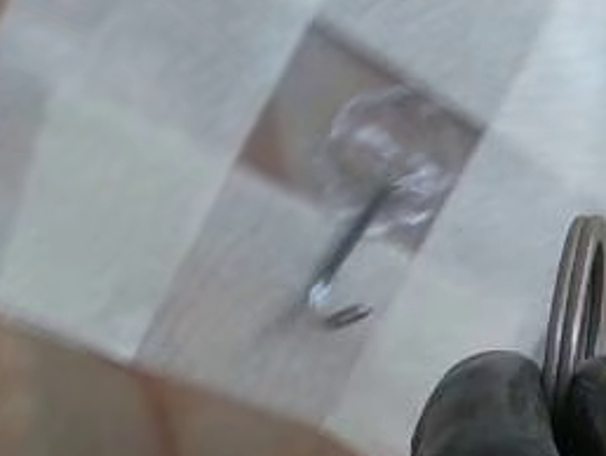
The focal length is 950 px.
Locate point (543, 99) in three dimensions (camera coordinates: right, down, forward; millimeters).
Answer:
(38, -20, 146)

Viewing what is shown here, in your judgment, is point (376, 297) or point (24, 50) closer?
point (24, 50)

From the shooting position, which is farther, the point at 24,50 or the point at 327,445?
the point at 327,445

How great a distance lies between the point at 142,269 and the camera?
14.0 centimetres

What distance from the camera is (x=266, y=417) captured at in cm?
15.3

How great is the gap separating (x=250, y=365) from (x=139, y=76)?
0.159ft

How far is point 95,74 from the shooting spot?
12.6 cm

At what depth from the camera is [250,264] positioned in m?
0.144

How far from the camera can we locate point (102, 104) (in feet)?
0.424

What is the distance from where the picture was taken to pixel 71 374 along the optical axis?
138mm

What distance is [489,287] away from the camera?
0.156 metres

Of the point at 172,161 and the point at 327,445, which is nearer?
the point at 172,161

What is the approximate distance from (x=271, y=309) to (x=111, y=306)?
0.92 inches

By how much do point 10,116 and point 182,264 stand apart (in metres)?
0.031

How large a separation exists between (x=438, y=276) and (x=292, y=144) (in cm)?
3.3

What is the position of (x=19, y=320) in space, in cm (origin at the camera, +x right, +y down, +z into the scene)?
(-3.8, 1.3, 13.5)

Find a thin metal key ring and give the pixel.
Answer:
[576, 302]

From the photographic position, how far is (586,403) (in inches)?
3.18
